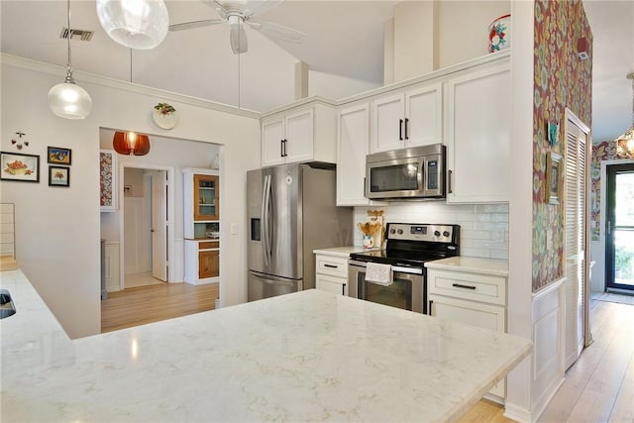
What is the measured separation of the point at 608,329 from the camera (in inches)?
153

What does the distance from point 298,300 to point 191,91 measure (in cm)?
405

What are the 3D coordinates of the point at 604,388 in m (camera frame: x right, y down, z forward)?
(2.11, 1.30, 2.58)

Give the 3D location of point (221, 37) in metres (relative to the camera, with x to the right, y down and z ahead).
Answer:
(-0.93, -1.69, 3.42)

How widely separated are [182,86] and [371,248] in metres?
3.12

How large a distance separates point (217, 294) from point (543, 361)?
4.44 metres

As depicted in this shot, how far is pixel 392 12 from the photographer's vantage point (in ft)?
10.5

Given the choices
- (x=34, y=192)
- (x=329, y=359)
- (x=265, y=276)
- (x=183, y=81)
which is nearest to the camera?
(x=329, y=359)

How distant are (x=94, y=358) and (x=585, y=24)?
3.97 metres

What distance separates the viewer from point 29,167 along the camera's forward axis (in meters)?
2.85

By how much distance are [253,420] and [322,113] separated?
3.11m

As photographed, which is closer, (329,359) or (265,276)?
(329,359)

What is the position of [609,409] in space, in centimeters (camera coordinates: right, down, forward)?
(193, 131, 233)

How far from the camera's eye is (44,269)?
9.57 feet

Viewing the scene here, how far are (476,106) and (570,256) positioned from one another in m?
1.47

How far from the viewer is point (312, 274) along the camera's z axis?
336cm

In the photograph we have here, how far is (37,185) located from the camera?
2887 millimetres

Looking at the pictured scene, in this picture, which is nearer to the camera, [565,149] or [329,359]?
[329,359]

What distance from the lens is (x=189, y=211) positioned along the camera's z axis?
21.2 feet

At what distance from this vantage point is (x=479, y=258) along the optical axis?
2.77 metres

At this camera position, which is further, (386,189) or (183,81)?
(183,81)

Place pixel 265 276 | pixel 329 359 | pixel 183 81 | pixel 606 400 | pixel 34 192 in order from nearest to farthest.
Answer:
pixel 329 359 → pixel 606 400 → pixel 34 192 → pixel 265 276 → pixel 183 81

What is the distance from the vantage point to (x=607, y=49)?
3.31 meters
